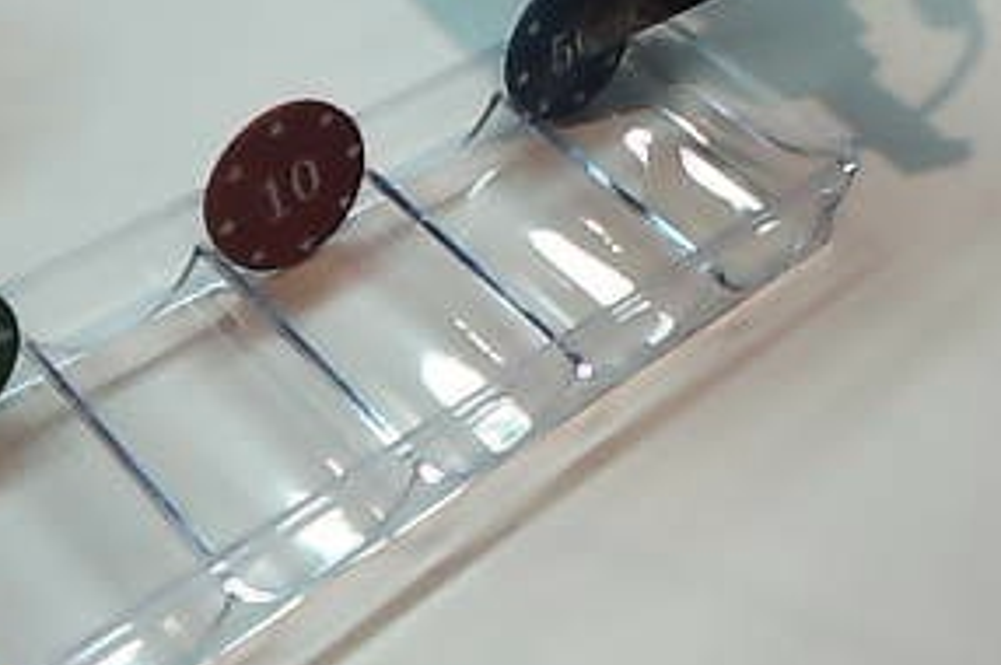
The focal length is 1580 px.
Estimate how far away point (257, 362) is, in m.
0.31
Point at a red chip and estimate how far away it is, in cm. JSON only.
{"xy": [285, 180], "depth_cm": 31.5}
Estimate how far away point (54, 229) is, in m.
0.34
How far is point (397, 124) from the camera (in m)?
0.37
